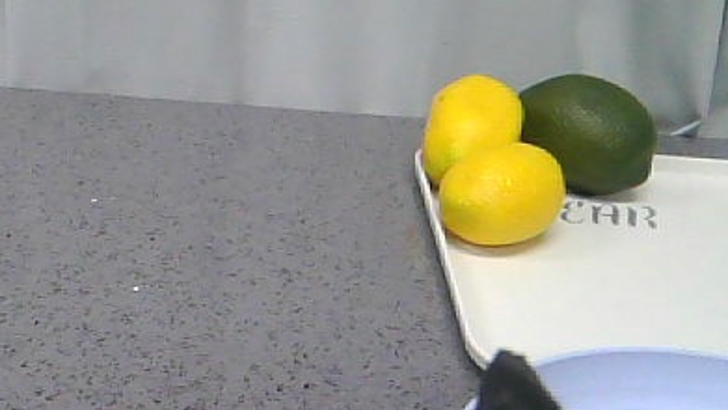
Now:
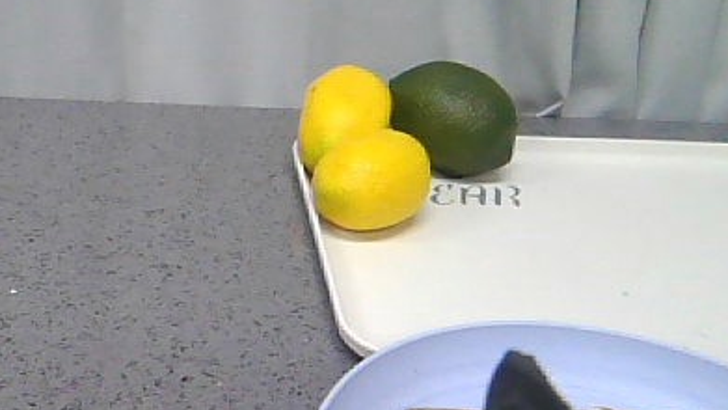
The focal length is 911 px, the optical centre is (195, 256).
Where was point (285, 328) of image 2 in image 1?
[409, 341]
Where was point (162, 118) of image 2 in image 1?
[281, 122]
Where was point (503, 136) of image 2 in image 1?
[641, 155]
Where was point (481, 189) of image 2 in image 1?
[614, 208]
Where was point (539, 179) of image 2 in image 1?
[676, 201]
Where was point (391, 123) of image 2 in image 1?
[523, 137]
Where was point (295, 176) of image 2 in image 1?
[416, 186]
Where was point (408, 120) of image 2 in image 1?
[541, 134]
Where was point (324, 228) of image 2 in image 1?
[449, 241]
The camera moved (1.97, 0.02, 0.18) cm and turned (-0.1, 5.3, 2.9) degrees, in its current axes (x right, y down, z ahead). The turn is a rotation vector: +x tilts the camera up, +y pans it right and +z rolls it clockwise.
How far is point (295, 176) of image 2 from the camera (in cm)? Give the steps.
Same point in image 1: (416, 186)
Lens distortion: small
With the camera's turn undone = (416, 186) rotated by (0.1, -5.3, -2.9) degrees = (325, 177)
Shift in x = 325 - 295 = 30 px
Pixels from centre = 325 - 195 = 130 px
Depth = (focal length · move right - pixels from centre · move ahead) / shift = (911 · 1.97 - 130 · 0.18) / 30 = (1794.67 - 23.4) / 30 = 1771.27 / 30 = 59.0 cm
